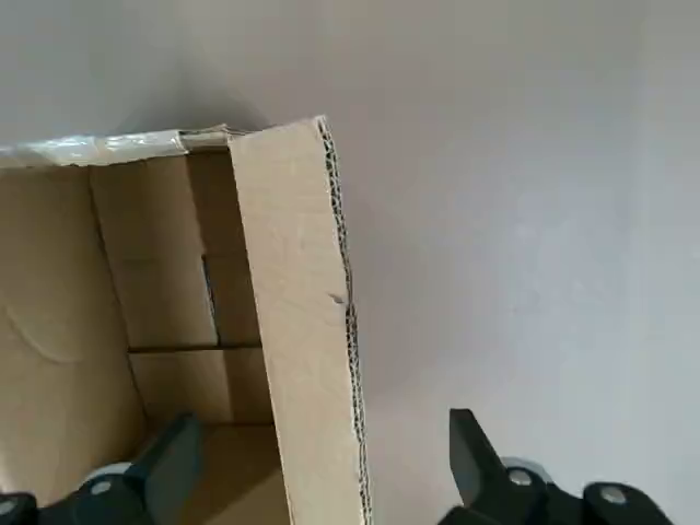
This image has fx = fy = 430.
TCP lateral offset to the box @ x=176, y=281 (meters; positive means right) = -0.195
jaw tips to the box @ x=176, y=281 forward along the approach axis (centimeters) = 33.5
